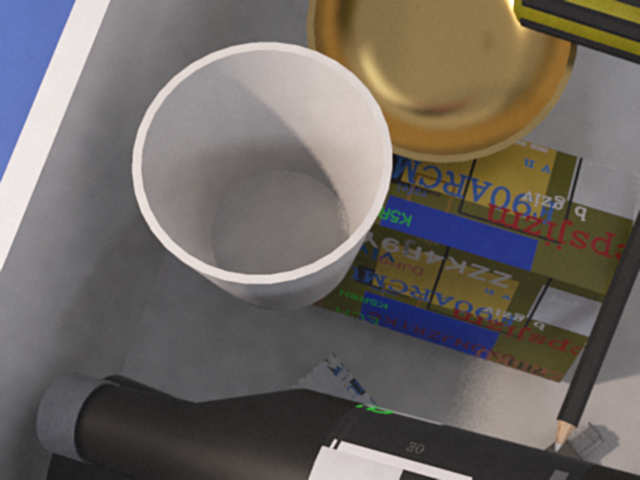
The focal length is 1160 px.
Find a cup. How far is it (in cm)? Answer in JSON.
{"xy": [264, 171], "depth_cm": 48.9}
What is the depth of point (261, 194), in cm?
48.6
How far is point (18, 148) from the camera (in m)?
0.384
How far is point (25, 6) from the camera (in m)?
0.638
